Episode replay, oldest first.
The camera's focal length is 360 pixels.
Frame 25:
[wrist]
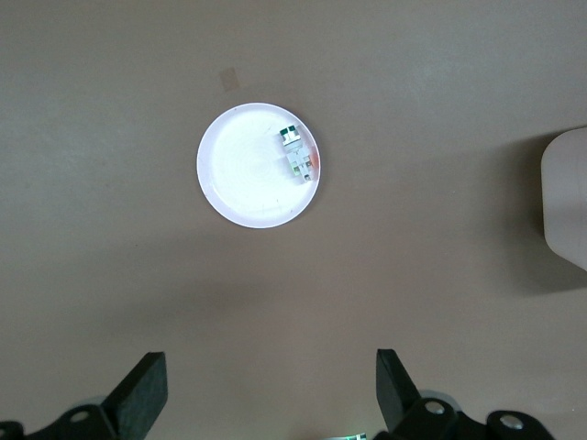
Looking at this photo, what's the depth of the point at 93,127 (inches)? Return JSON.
{"estimate_in": 21.3}
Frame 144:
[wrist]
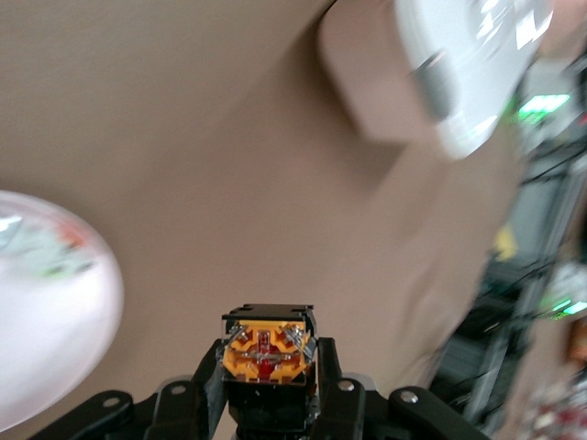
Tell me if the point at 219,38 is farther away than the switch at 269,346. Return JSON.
{"estimate": true}
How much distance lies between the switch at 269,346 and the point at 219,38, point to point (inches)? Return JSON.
{"estimate_in": 13.2}
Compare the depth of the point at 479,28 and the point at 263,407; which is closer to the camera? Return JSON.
{"estimate": "point at 263,407"}
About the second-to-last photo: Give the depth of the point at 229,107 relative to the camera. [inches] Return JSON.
{"estimate_in": 20.9}
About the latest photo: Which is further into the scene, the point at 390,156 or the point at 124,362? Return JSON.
{"estimate": "point at 390,156"}
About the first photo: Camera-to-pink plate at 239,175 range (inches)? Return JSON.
{"estimate_in": 21.6}
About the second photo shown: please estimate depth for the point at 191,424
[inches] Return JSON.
{"estimate_in": 3.6}
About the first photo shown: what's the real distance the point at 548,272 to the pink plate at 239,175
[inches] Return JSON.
{"estimate_in": 20.5}
